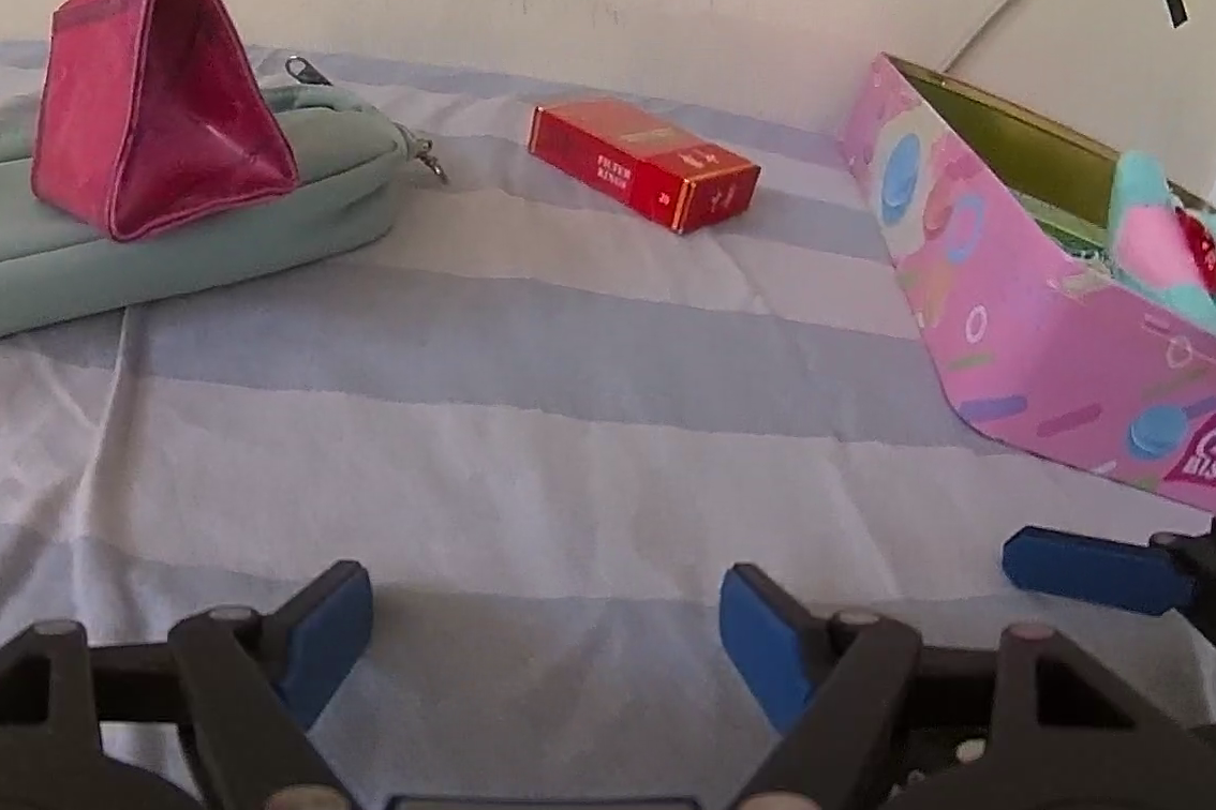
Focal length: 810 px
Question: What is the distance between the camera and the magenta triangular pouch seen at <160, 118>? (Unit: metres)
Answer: 0.166 m

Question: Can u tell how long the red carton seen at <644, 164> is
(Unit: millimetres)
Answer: 100 mm

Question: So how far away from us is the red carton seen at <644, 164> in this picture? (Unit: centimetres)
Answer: 30.6 cm

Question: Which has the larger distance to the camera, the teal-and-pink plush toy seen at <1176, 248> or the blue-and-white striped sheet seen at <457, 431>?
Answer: The teal-and-pink plush toy

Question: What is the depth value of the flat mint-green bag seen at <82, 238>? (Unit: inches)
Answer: 7.4 in

